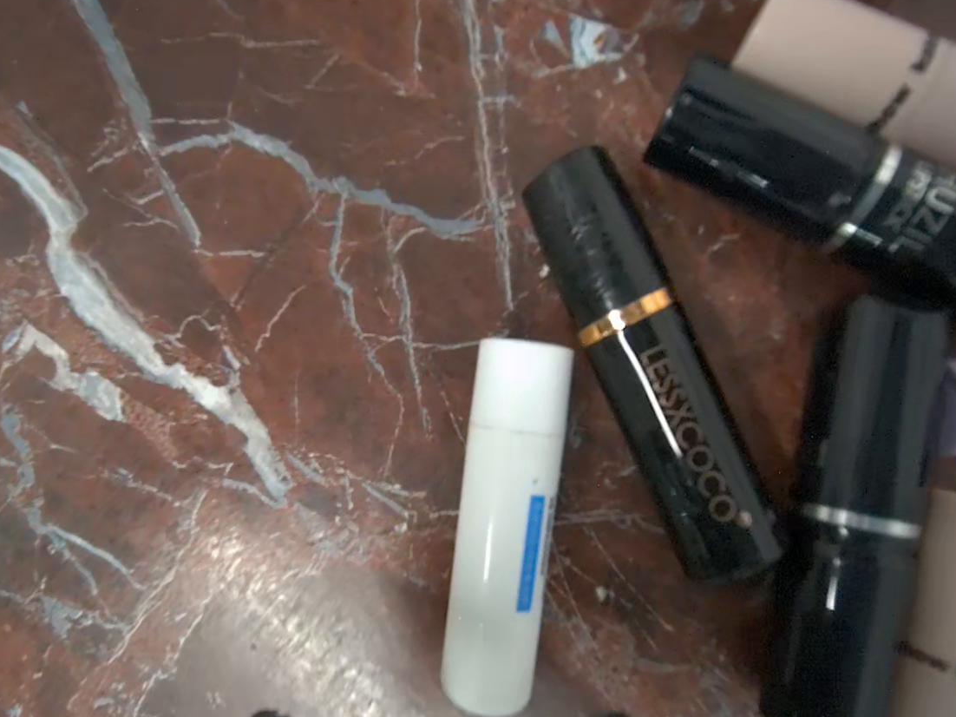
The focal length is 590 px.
Prompt: Give me the width of the black tube near <637, 338>, please.
Response: Approximately 18 millimeters.

Prompt: What length does the black tube near <637, 338> have?
Response: Approximately 79 millimeters.

